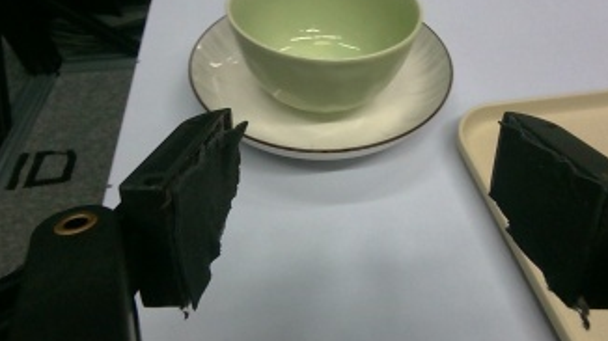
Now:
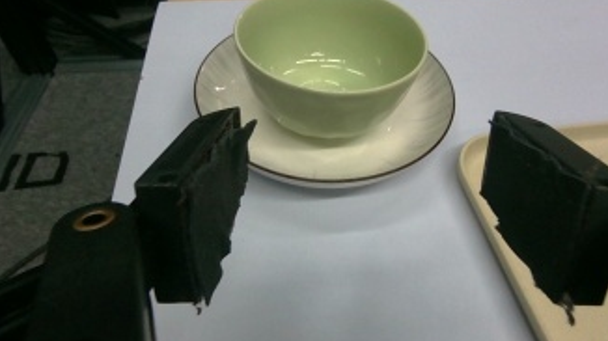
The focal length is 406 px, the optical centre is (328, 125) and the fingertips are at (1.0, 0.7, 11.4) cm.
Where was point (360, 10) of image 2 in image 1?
out of view
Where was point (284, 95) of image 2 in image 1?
[278, 67]
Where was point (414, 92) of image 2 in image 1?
[412, 64]
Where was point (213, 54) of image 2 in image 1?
[208, 34]
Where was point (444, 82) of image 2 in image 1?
[442, 55]
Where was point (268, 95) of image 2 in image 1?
[263, 69]
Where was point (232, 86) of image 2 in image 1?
[227, 63]
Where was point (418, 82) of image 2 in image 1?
[416, 55]
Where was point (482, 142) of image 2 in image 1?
[481, 113]
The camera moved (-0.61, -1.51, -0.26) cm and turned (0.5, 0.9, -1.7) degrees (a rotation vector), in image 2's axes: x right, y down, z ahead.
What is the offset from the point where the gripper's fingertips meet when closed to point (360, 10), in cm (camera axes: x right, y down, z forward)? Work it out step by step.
In image 1: out of view, so can't triangulate
Depth by eye ≈ 29.7 cm
Right of the camera = (x - centre x) · depth / focal length = (360 - 328) · 29.7 / 406 = 2.3 cm
Down from the camera = (y - centre y) · depth / focal length = (10 - 125) · 29.7 / 406 = -8.4 cm
From the fingertips = (right, down, depth) - fingertips = (2.3, -8.4, 29.7) - (1.0, 0.7, 11.4) = (1.3, -9.1, 18.3) cm
Would closing now pinch that exact spot? no
